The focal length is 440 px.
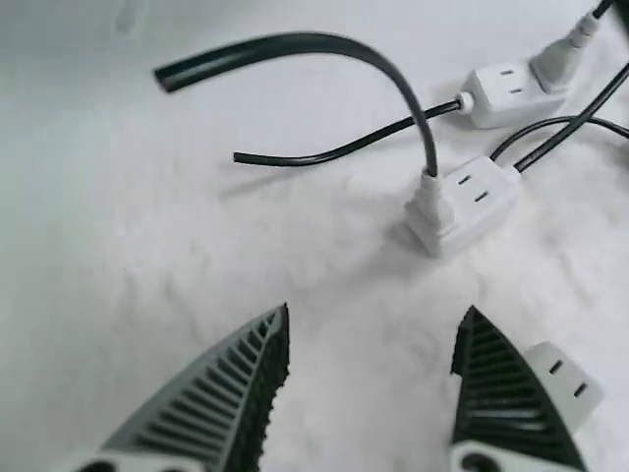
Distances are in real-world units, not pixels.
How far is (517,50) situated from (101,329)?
278 millimetres

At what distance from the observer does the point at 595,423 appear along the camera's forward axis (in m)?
0.187

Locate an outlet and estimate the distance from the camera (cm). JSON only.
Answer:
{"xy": [472, 197], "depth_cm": 20.4}

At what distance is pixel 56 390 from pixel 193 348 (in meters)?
0.065

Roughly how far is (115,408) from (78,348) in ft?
0.117

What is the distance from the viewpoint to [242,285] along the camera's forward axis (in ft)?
0.726

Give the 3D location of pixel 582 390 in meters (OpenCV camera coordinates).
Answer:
(0.105, 0.061, 0.176)

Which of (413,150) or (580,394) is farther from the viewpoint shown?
(413,150)

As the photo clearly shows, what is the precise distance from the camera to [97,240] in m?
0.236

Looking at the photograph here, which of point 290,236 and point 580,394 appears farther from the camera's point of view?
point 290,236

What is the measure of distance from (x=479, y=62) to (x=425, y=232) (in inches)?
4.95

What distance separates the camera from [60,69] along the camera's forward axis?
287 millimetres

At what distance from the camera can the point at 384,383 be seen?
0.199 m

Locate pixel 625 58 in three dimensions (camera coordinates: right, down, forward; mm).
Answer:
(181, -104, 258)

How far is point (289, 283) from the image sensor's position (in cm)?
22.0

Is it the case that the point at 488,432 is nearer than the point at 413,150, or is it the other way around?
the point at 488,432

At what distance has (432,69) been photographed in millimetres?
265

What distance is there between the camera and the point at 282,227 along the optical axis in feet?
0.762
